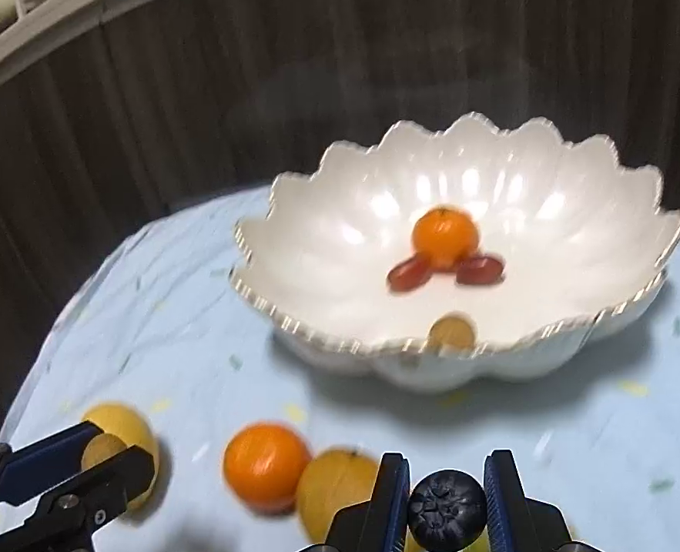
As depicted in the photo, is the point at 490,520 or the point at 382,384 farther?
the point at 382,384

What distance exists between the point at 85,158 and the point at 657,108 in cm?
84.4

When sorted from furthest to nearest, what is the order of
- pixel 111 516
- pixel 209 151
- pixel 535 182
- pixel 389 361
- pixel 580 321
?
pixel 209 151 > pixel 535 182 > pixel 389 361 > pixel 580 321 > pixel 111 516

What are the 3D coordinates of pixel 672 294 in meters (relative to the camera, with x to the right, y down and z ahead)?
(0.211, 0.006, 0.251)

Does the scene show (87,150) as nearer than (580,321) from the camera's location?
No

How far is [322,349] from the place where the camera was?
22.1cm

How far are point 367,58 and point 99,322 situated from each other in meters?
0.42

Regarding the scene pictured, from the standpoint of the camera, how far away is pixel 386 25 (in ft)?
1.72

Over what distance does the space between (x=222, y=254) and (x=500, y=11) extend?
1.384 feet

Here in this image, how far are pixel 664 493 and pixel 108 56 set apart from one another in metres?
0.76

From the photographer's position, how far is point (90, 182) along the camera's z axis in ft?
2.28

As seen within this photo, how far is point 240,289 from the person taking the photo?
0.26 m

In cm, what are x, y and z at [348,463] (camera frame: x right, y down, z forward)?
(0.2, 7.9, 19.1)

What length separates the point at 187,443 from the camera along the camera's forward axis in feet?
0.87

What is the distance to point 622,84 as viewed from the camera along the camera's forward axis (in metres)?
0.51

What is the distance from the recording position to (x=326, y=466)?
0.19 metres

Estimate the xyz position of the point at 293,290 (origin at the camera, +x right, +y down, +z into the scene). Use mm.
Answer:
(-31, 9, 313)

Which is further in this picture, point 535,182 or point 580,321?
point 535,182

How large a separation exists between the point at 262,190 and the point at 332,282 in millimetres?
224

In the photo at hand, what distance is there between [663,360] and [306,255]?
0.819 feet

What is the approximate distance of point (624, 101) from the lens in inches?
20.57

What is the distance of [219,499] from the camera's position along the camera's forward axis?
0.23 meters

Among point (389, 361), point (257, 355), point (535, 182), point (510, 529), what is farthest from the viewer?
point (535, 182)
